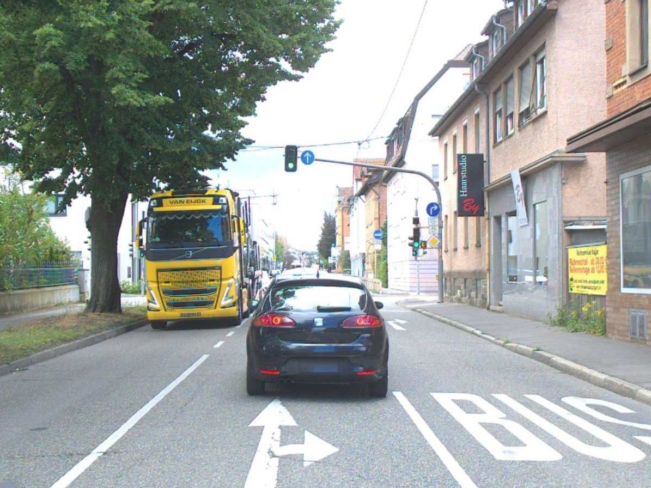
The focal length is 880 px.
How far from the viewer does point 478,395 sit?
36.1 feet

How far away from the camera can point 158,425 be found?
346 inches

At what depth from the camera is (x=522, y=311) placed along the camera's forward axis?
82.3ft

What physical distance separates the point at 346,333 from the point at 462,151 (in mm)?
25228

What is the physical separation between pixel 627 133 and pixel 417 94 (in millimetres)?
37833

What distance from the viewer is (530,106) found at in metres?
23.8

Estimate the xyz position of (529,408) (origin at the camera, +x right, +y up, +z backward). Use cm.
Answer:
(234, -180, -1006)

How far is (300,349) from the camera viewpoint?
32.3 ft

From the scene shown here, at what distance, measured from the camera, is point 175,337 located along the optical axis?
21136 millimetres

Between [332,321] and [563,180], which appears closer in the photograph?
[332,321]

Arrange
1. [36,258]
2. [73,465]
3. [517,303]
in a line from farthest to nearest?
1. [36,258]
2. [517,303]
3. [73,465]

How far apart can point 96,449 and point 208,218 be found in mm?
16571

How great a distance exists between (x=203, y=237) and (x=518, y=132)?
9.61 metres

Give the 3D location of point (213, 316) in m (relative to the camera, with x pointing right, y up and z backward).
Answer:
(-3.03, -1.88, -23.83)

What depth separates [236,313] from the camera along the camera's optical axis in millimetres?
23972

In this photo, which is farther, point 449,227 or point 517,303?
point 449,227

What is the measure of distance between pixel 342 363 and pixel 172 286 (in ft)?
47.6

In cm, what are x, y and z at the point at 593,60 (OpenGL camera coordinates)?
(653, 426, -2151)

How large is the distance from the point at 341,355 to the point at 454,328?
556 inches

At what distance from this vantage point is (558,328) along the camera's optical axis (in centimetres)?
2019

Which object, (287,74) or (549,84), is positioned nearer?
(549,84)

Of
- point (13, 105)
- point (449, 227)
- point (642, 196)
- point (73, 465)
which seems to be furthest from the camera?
point (449, 227)

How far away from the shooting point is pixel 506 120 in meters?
27.0
